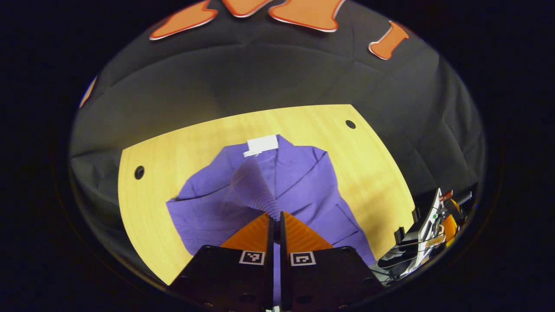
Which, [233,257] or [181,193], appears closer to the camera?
[233,257]

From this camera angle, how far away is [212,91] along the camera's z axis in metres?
0.31

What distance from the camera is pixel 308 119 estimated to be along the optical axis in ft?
1.74

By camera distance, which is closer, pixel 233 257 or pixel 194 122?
pixel 233 257

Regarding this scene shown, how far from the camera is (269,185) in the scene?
1.231 ft

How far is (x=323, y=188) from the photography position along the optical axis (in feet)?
1.24

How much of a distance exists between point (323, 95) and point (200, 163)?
1.780 feet

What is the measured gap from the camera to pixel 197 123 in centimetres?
45.5

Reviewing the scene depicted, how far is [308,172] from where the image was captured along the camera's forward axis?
40.6 centimetres

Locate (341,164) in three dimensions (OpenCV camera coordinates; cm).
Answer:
(22.0, 2.5, 44.0)

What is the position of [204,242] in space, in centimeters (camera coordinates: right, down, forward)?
(-19.0, 24.7, 26.2)

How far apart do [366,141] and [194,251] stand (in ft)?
2.51

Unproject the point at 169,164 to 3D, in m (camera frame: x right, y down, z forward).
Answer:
(-0.369, 0.021, 0.372)

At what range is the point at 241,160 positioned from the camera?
40.3cm

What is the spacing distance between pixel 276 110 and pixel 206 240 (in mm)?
567

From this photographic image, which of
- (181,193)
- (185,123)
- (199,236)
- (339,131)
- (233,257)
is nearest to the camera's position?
(233,257)

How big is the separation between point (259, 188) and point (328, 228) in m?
0.28

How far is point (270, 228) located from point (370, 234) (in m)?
0.44

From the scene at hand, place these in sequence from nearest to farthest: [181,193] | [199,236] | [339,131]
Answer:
[199,236] < [181,193] < [339,131]

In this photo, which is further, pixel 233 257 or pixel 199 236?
pixel 199 236

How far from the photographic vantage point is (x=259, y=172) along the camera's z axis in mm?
191

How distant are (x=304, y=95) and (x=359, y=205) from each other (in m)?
0.48

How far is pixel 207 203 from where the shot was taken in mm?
318
